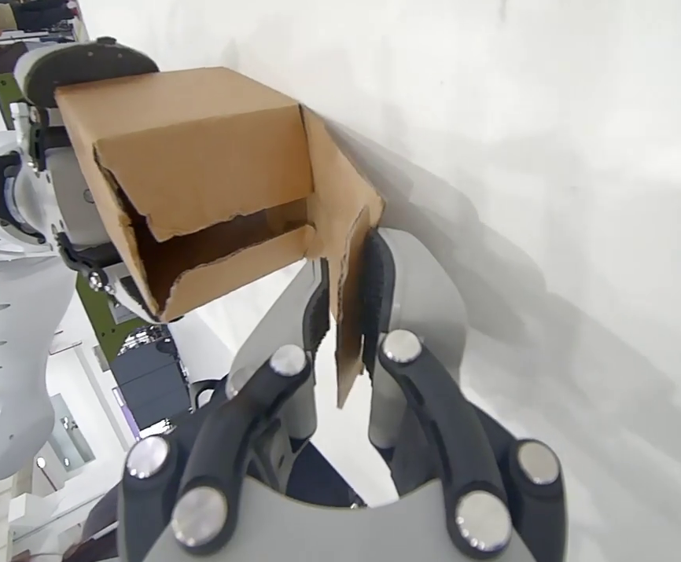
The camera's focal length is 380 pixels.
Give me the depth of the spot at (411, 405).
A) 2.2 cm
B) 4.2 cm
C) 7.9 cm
C
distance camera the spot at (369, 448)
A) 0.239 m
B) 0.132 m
A
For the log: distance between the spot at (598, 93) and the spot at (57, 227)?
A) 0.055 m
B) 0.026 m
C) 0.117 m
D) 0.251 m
D
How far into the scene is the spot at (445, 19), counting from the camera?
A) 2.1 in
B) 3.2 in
B
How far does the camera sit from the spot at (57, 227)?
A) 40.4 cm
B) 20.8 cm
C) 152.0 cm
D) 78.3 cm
B
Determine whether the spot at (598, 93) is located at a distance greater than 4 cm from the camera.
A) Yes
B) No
A
